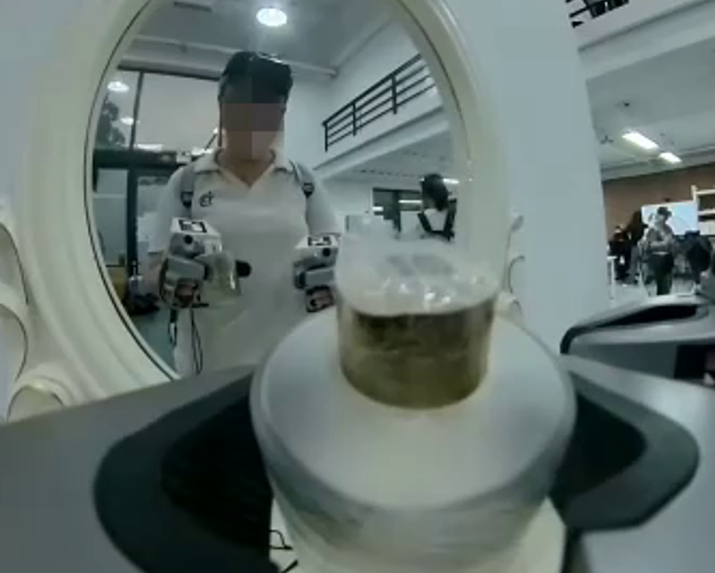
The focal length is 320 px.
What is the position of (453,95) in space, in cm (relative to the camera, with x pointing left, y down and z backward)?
(-14.0, -27.9, -40.9)

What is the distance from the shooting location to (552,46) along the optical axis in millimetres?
559

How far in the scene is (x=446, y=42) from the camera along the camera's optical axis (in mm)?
362

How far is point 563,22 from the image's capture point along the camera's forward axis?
1.995ft

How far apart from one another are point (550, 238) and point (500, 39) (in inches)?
15.33

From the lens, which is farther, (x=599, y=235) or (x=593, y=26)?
(x=593, y=26)

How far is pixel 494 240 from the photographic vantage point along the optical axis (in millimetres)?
441

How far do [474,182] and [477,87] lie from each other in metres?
0.143

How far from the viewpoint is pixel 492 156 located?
16.63 inches

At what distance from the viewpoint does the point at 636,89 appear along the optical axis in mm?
1905

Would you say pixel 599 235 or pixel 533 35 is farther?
pixel 599 235

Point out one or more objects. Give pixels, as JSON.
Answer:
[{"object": "small container", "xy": [412, 401]}, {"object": "oval mirror", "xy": [274, 188]}]

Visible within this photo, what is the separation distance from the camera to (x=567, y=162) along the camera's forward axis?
1.917 feet

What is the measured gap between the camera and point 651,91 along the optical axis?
1890mm

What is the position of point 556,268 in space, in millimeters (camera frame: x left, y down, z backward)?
(-381, -20, -562)

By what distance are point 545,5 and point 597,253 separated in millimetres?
687

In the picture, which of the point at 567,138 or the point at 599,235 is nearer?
the point at 567,138

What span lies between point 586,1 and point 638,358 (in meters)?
3.436
